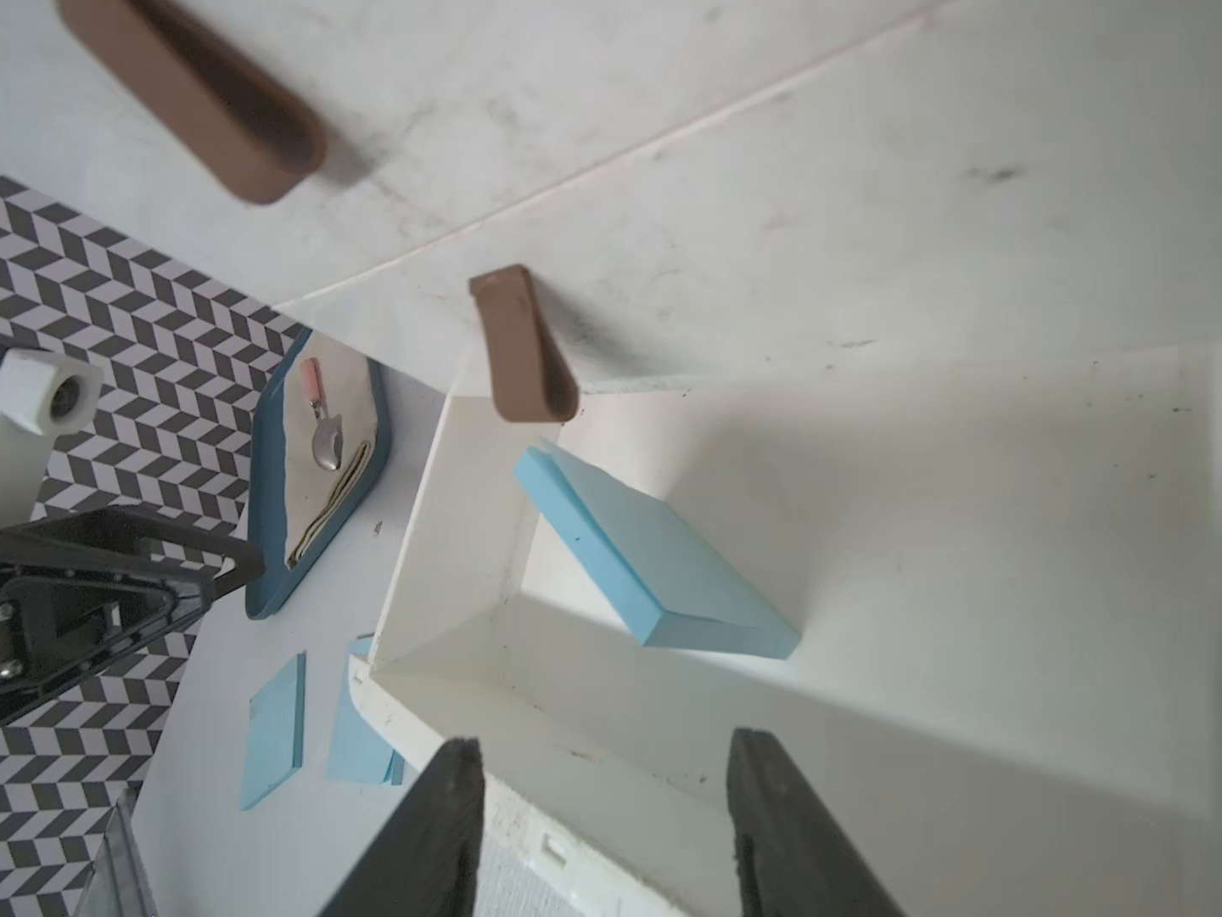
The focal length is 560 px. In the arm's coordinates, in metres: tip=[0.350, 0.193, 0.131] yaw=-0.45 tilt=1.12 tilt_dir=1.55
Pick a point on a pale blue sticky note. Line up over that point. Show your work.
Pale blue sticky note: at (274, 752)
Going straight down, the gripper lands at: (814, 760)
Offset right in the image ≈ -0.383 m
Offset up in the image ≈ 0.002 m
Image right, in the arm's axes = (cos(yaw), sin(yaw)) = (cos(-0.45), sin(-0.45)) = (0.900, -0.435)
Image up, in the arm's axes = (-sin(yaw), cos(yaw)) = (0.435, 0.900)
Move = offset right × image right + offset up × image up = -0.383 × (0.900, -0.435) + 0.002 × (0.435, 0.900) = (-0.344, 0.168) m
New position = tip + move = (0.350, 0.193) + (-0.344, 0.168) = (0.006, 0.361) m
Distance to move = √((-0.344)² + 0.168²) = 0.383 m
Lined up already (within 0.02 m)? 0.383 ≥ 0.02, so no
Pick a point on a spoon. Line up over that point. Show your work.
Spoon: at (331, 430)
Going straight down, the gripper lands at: (814, 760)
Offset right in the image ≈ -0.362 m
Offset up in the image ≈ 0.228 m
Image right, in the arm's axes = (cos(yaw), sin(yaw)) = (cos(-0.45), sin(-0.45)) = (0.900, -0.435)
Image up, in the arm's axes = (-sin(yaw), cos(yaw)) = (0.435, 0.900)
Move = offset right × image right + offset up × image up = -0.362 × (0.900, -0.435) + 0.228 × (0.435, 0.900) = (-0.227, 0.363) m
New position = tip + move = (0.350, 0.193) + (-0.227, 0.363) = (0.123, 0.556) m
Distance to move = √((-0.227)² + 0.363²) = 0.428 m
Lined up already (within 0.02 m)? 0.428 ≥ 0.02, so no
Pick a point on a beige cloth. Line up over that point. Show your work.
Beige cloth: at (314, 490)
Going straight down, the gripper lands at: (814, 760)
Offset right in the image ≈ -0.375 m
Offset up in the image ≈ 0.181 m
Image right, in the arm's axes = (cos(yaw), sin(yaw)) = (cos(-0.45), sin(-0.45)) = (0.900, -0.435)
Image up, in the arm's axes = (-sin(yaw), cos(yaw)) = (0.435, 0.900)
Move = offset right × image right + offset up × image up = -0.375 × (0.900, -0.435) + 0.181 × (0.435, 0.900) = (-0.259, 0.326) m
New position = tip + move = (0.350, 0.193) + (-0.259, 0.326) = (0.091, 0.519) m
Distance to move = √((-0.259)² + 0.326²) = 0.416 m
Lined up already (within 0.02 m)? 0.416 ≥ 0.02, so no
